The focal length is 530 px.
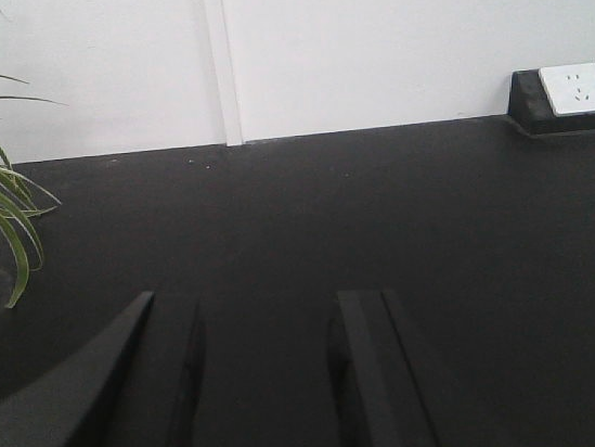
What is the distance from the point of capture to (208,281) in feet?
1.701

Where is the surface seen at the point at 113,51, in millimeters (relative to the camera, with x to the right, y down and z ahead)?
(-263, -246, 755)

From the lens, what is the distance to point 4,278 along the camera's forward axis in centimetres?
55.3

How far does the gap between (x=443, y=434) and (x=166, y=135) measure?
78.4cm

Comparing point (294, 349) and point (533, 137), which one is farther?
point (533, 137)

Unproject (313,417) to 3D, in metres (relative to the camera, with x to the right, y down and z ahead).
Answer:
(0.011, 0.130, 0.378)

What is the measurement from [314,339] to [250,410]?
0.267ft

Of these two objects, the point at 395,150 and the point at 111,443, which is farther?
the point at 395,150

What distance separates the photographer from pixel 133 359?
9.2cm

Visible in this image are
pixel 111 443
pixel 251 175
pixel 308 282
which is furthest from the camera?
pixel 251 175

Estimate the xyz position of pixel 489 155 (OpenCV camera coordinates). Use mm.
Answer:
(242, -86, 697)

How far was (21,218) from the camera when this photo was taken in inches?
23.62

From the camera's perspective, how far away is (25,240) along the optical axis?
61.2 cm

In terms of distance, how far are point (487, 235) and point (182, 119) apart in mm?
474

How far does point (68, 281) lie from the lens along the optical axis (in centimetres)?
53.8

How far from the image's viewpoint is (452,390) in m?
0.087

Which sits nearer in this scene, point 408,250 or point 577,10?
point 408,250

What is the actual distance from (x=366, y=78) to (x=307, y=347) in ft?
1.590

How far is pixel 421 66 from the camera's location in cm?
79.0

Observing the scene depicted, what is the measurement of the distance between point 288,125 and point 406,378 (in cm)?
74.8

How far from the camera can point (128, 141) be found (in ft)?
2.666

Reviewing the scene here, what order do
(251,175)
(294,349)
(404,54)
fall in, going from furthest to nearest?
(404,54)
(251,175)
(294,349)

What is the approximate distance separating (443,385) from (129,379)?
1.96 inches
